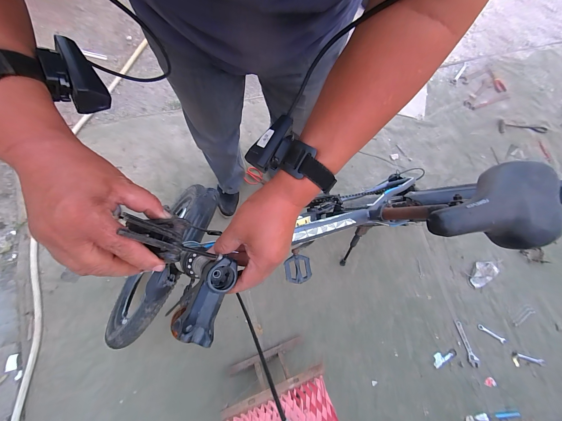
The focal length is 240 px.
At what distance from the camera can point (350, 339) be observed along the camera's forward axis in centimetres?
100.4

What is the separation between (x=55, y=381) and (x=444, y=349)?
1499 millimetres

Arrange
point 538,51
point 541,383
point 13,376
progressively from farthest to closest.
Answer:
1. point 538,51
2. point 541,383
3. point 13,376

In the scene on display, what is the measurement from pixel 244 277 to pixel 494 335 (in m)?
1.253

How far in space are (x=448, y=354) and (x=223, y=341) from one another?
92.2 centimetres

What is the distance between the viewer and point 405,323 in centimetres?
102.3

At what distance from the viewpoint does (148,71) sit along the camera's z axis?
124.4 cm

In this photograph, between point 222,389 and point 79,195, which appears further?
point 222,389

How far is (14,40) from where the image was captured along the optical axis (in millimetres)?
208

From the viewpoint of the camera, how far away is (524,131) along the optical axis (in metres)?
1.284

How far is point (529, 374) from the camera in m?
0.967

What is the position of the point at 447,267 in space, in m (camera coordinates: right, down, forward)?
(0.759, 0.261, 1.104)

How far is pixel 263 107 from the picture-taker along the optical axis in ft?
3.981

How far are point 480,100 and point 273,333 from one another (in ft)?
5.387

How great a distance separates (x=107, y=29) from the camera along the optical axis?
1221mm

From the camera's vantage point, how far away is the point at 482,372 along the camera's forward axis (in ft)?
3.184

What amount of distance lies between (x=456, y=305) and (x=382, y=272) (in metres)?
0.338

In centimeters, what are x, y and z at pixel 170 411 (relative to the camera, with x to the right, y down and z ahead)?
(-40.0, 72.9, 87.9)

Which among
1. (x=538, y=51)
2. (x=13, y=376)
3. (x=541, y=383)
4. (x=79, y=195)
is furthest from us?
(x=538, y=51)

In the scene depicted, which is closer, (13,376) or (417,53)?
(417,53)

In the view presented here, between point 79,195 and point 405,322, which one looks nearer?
point 79,195

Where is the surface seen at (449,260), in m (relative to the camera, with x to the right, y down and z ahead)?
(0.774, 0.232, 1.112)

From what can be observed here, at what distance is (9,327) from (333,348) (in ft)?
4.013
